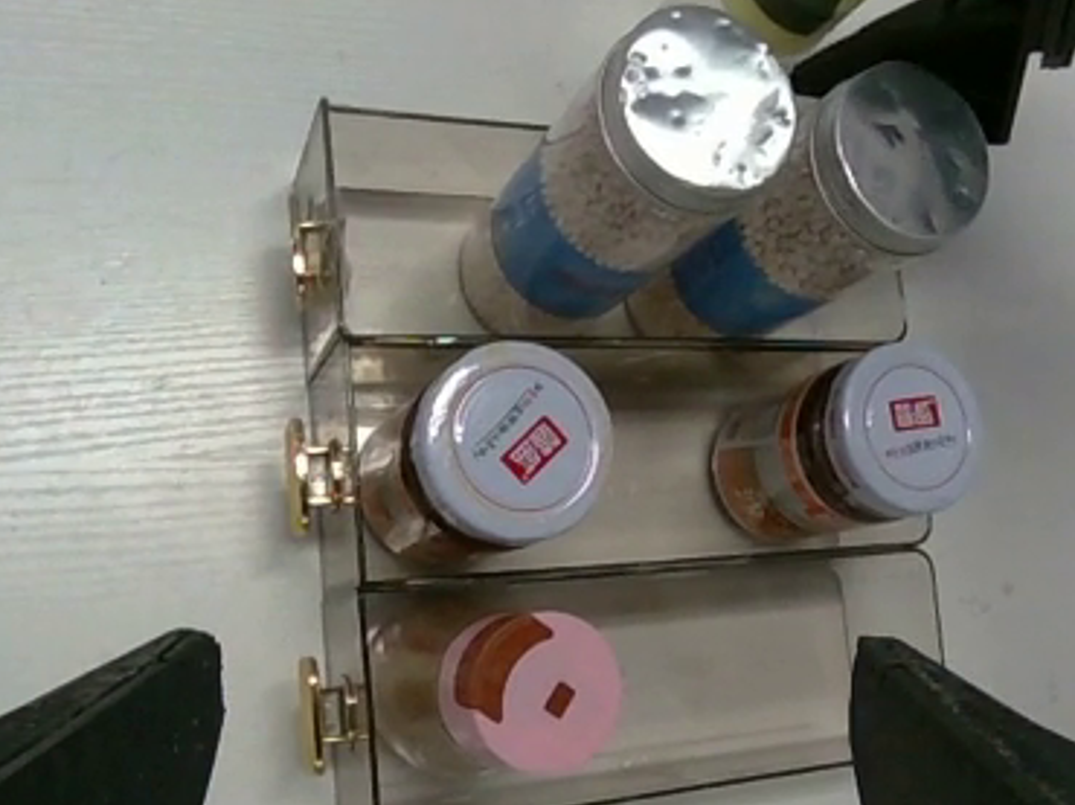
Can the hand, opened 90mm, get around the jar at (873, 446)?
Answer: yes
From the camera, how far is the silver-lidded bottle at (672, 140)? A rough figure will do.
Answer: 313mm
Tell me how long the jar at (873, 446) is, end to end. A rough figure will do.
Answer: 103mm
